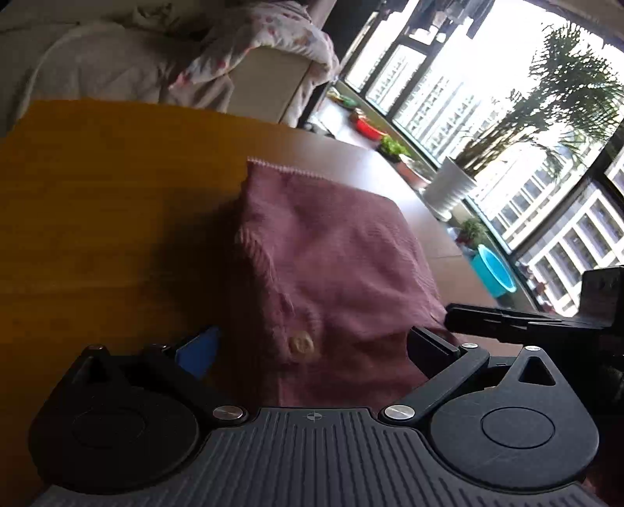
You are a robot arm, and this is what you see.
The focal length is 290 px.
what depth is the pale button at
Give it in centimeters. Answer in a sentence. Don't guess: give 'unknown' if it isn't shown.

Along the camera's viewing axis, the pale button is 14.0 cm out.

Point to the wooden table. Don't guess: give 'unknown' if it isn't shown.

(x=98, y=203)

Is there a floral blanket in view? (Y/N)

Y.

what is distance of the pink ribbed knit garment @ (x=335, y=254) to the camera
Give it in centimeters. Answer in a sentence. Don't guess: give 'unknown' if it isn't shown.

The camera sees the pink ribbed knit garment @ (x=335, y=254) at a depth of 18.2 cm.

